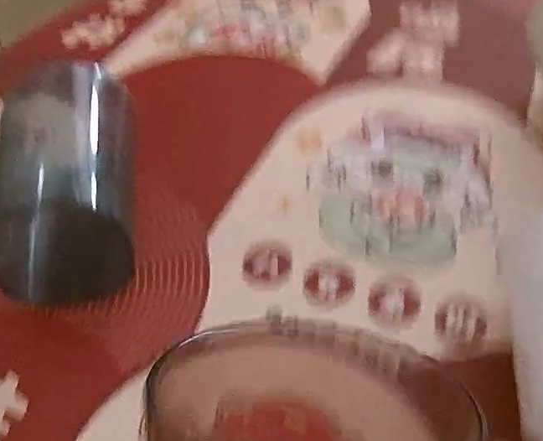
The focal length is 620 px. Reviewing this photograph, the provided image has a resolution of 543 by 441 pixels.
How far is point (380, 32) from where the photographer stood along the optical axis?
0.399 meters

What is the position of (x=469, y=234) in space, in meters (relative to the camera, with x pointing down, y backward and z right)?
(0.005, -0.271, 0.088)

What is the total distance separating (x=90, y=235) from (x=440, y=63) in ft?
0.793

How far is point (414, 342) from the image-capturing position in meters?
0.234

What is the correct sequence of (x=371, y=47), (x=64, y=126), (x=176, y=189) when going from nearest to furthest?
(x=64, y=126) → (x=176, y=189) → (x=371, y=47)

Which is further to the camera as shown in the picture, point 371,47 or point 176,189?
point 371,47

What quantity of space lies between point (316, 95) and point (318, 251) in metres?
0.118

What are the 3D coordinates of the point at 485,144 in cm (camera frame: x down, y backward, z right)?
(-4.2, -31.4, 11.1)

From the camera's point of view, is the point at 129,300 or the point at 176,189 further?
the point at 176,189

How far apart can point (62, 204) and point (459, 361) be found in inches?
6.33

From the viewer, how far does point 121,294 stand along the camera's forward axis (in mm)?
264

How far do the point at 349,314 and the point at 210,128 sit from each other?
0.143 metres

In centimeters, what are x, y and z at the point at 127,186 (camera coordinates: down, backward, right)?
(-1.5, -25.6, -6.0)

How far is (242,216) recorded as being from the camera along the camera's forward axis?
290 millimetres

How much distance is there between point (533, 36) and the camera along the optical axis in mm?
308

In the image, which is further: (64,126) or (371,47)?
(371,47)

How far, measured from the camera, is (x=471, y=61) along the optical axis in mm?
370

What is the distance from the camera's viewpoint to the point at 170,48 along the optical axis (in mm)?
409

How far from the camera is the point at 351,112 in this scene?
0.339 metres

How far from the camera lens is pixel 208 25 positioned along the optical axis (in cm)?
42.5

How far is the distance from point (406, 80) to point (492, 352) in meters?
0.186

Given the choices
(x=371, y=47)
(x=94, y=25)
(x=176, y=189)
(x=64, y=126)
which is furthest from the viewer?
(x=94, y=25)

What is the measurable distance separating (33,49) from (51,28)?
0.099 ft
